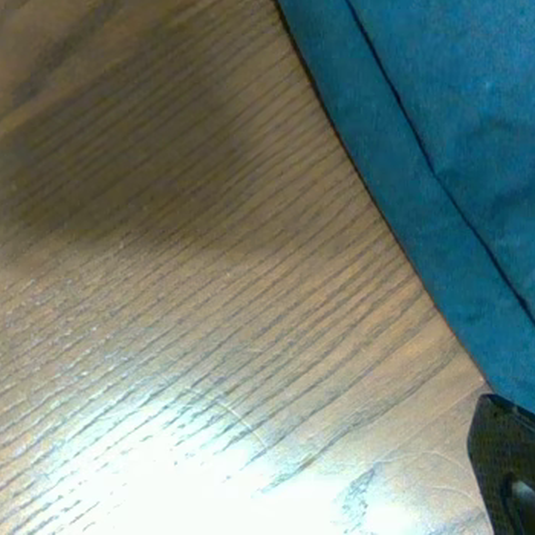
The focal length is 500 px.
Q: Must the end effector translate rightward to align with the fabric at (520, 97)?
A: Yes
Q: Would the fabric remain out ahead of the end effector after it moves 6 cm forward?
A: Yes
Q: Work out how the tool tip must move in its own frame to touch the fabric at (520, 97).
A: Right by 10.9 cm / up by 5.0 cm / forward by 11.8 cm
